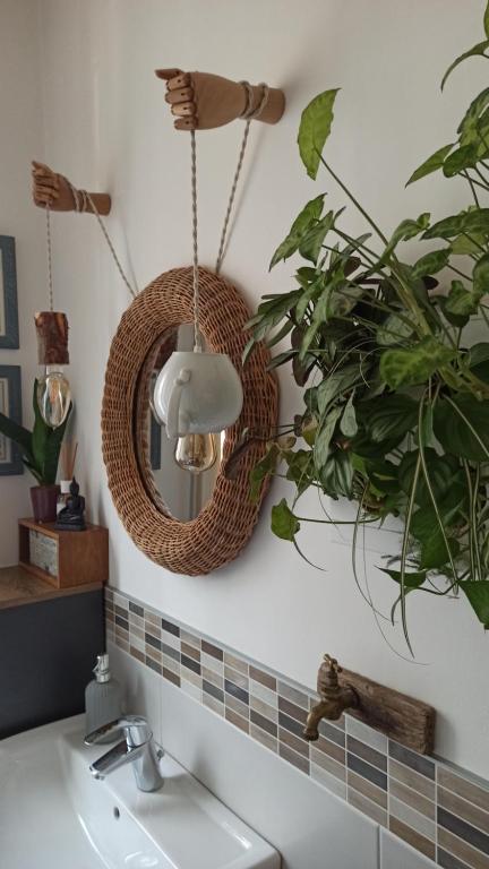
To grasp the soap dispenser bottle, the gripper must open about 0.07 m.
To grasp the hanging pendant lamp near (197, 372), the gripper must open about 0.11 m.
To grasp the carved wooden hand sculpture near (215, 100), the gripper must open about 0.08 m.
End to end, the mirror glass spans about 0.33 m.
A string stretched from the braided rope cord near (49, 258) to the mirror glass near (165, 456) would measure 0.63 m.
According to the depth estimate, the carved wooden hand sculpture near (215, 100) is 1.35 m from the camera.
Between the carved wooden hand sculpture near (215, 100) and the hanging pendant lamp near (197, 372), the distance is 0.40 m.
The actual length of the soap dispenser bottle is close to 0.17 m.
